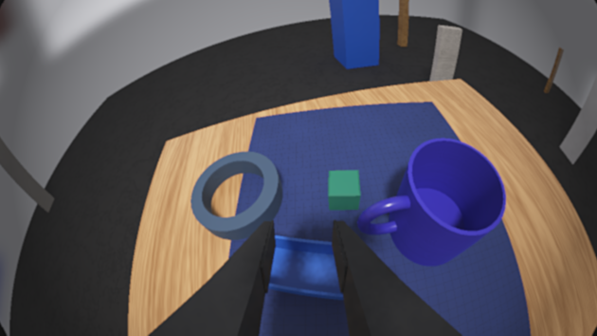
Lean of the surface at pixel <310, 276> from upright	90°
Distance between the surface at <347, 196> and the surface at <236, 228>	108mm
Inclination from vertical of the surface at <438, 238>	0°
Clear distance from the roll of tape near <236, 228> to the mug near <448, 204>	85mm
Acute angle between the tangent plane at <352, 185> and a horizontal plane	1°
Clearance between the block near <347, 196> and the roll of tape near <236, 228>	52mm
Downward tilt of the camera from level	49°
